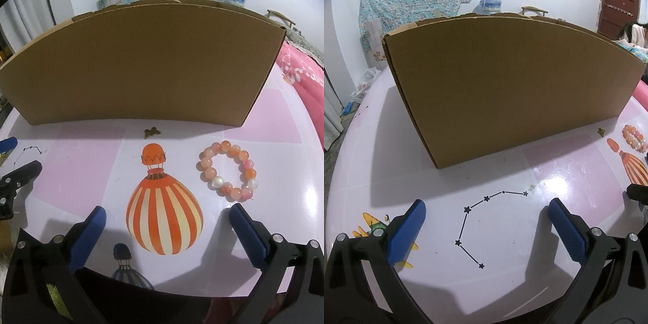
spatial distance the pink table near (x=81, y=174) to the large cardboard box near (x=140, y=69)	107 mm.
spatial distance the small bronze butterfly charm near (x=152, y=132) to pixel (x=61, y=199)	113 mm.
spatial distance pixel (x=263, y=187) to pixel (x=148, y=101)	129 mm.
spatial distance pixel (x=64, y=105) to pixel (x=175, y=199)	151 mm.
spatial distance pixel (x=146, y=71) to pixel (x=111, y=281)	168 mm.
closer to viewer pixel (x=61, y=199) vs the large cardboard box near (x=140, y=69)	The large cardboard box near (x=140, y=69).
the pink table near (x=81, y=174) depth value	134 mm.
range to pixel (x=175, y=199)	119 mm.
